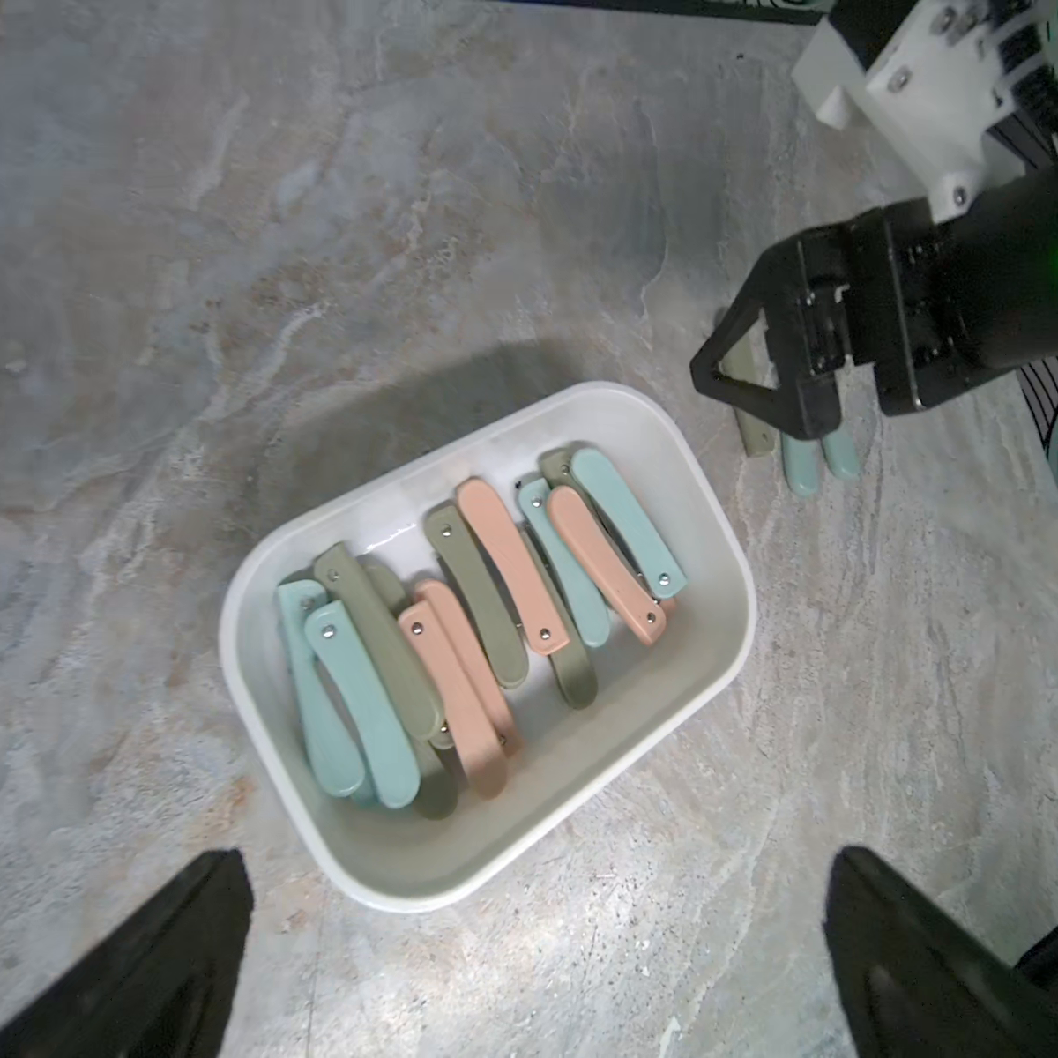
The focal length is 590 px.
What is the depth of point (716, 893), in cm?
34.9
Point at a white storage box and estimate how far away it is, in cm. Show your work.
Pixel: (403, 861)
Edges: (265, 764), (731, 531)
Apparent size = √((731 - 265)² + (764 - 531)²) = 521 px
Actual size ≈ 24.6 cm
Depth = focal length · actual size / apparent size = 590 · 24.6 / 521 = 27.9 cm
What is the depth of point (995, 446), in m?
0.50
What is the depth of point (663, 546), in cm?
35.3
